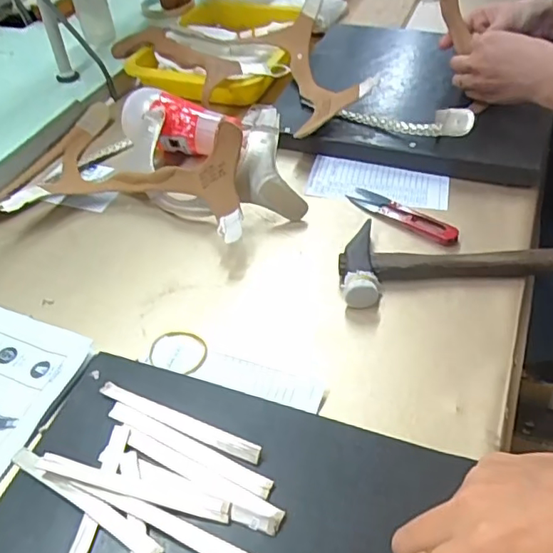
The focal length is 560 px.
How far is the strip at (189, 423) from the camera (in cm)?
36.9
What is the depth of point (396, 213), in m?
0.538
